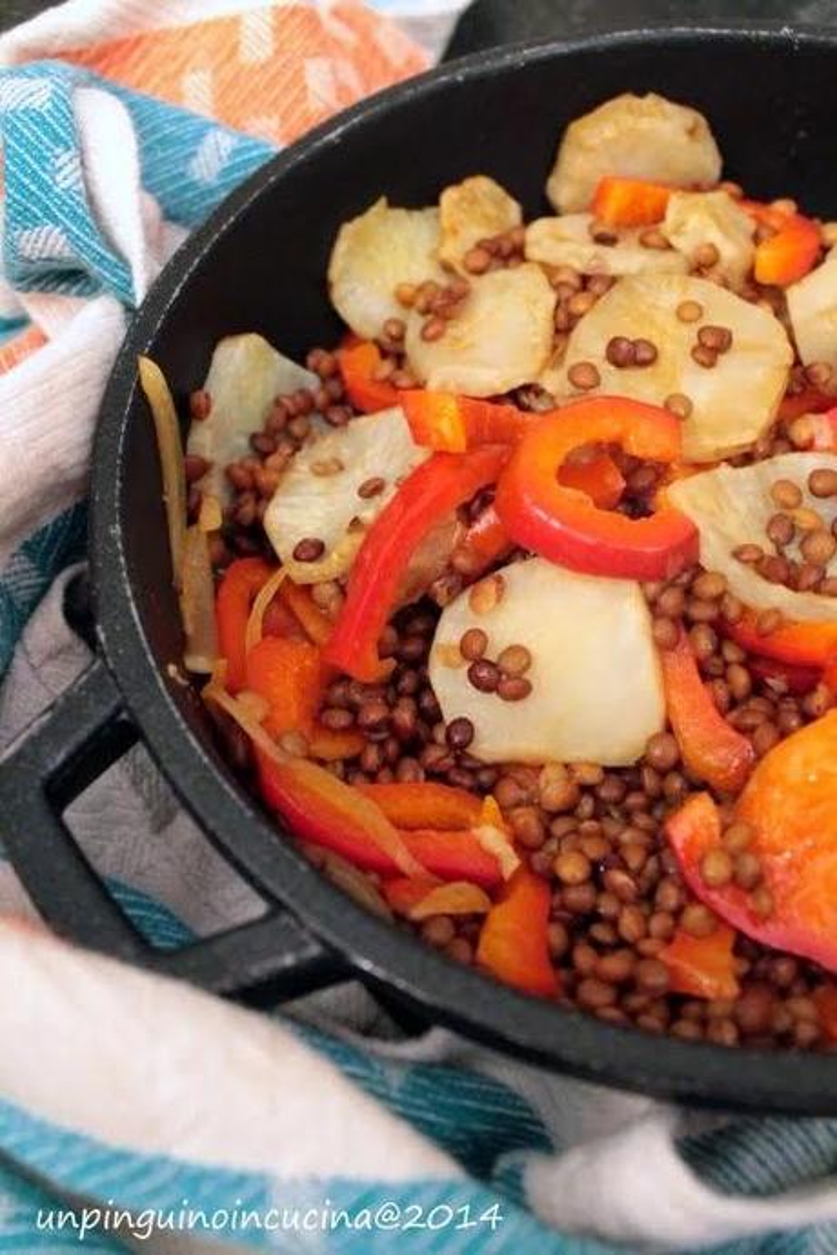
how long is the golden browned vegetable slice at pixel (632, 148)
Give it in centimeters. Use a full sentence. Along its longest axis, the golden browned vegetable slice at pixel (632, 148) measures 4.0 cm.
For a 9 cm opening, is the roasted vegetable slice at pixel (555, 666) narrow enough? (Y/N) Y
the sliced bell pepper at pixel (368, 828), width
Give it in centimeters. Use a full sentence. The sliced bell pepper at pixel (368, 828) has a width of 1.3 cm.
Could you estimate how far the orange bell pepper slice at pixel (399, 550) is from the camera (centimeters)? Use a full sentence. The camera depth at the orange bell pepper slice at pixel (399, 550) is 54.2 cm.
